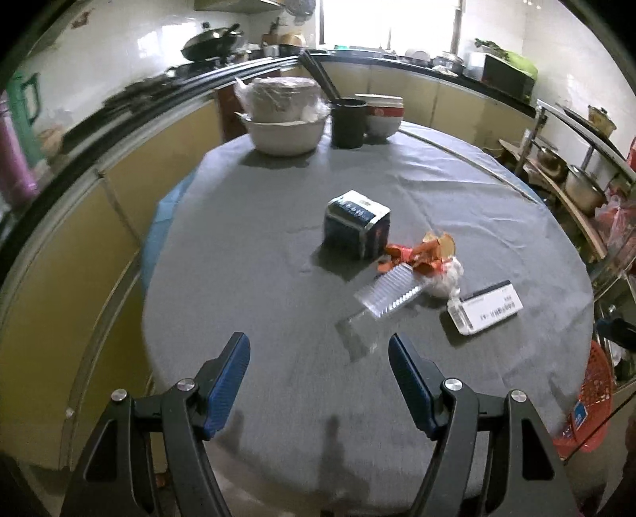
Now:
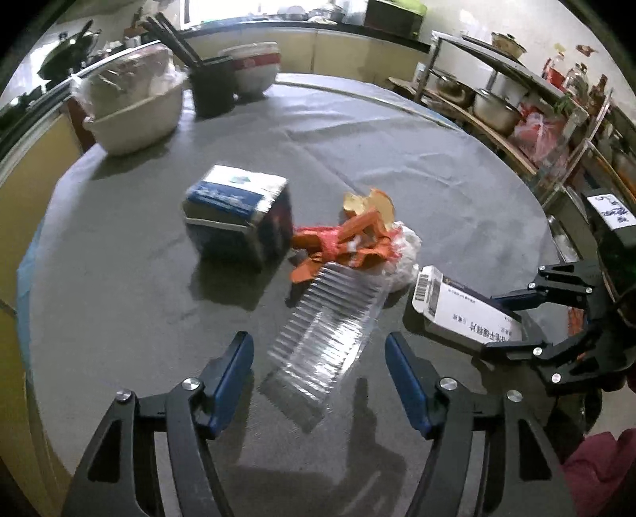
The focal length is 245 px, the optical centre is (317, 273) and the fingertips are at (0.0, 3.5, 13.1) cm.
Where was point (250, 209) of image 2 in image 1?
[366, 220]
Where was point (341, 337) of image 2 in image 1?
[392, 308]
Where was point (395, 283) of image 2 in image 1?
[438, 289]
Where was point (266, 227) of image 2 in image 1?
[372, 234]
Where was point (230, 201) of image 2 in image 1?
[356, 212]
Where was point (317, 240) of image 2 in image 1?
[398, 252]
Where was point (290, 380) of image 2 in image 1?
[354, 325]
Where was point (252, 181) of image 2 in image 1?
[371, 206]
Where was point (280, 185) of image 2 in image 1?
[386, 212]
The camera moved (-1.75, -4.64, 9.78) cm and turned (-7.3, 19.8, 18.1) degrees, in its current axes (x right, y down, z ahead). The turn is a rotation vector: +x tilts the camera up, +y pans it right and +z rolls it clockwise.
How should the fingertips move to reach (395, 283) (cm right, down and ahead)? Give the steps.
Match in image 1: (438, 289)
Lens distortion: too large to triangulate
Depth ~ 16.5 cm
Right of the camera = (x - centre x) * depth / focal length = (395 - 317) * 16.5 / 245 = 5.3 cm
Down from the camera = (y - centre y) * depth / focal length = (283 - 273) * 16.5 / 245 = 0.7 cm
Offset = (right, down, depth) - fingertips = (5.3, 0.7, 16.5) - (0.0, 3.5, 13.1) = (5.3, -2.8, 3.4) cm
Is that point where the fingertips would close? no
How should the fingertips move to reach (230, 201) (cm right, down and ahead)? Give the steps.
Match in image 1: (356, 212)
Lens distortion: too large to triangulate
Depth ~ 12.2 cm
Right of the camera ~ -4.7 cm
Down from the camera ~ -3.9 cm
Offset = (right, down, depth) - fingertips = (-4.7, -3.9, 12.2) - (0.0, 3.5, 13.1) = (-4.7, -7.4, -0.9) cm
Is that point where the fingertips would close? no
